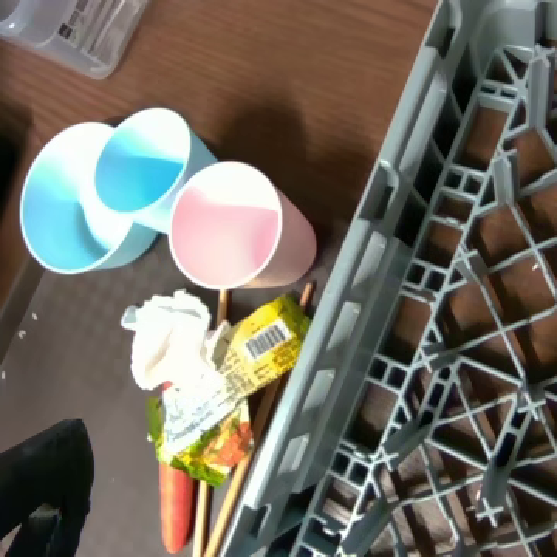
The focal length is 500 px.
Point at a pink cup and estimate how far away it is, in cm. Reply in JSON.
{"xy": [240, 229], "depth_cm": 33.4}
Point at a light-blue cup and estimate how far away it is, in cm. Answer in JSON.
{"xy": [155, 153], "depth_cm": 34.9}
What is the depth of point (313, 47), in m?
0.390
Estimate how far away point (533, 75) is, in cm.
25.8
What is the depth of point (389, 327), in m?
0.335
